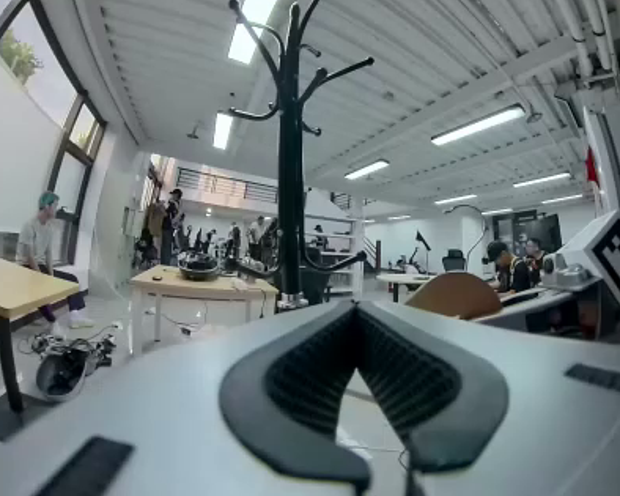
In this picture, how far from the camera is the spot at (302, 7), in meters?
About 1.166 meters from the camera.
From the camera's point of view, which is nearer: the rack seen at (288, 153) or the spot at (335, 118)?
The rack seen at (288, 153) is nearer the lens.
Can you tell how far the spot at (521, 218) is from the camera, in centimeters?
I'd say 382.5 centimeters.
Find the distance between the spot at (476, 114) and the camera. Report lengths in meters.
About 2.307 meters from the camera.
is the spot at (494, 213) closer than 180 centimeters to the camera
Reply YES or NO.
NO
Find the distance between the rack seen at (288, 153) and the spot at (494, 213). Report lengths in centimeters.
Roughly 555.5 centimeters.
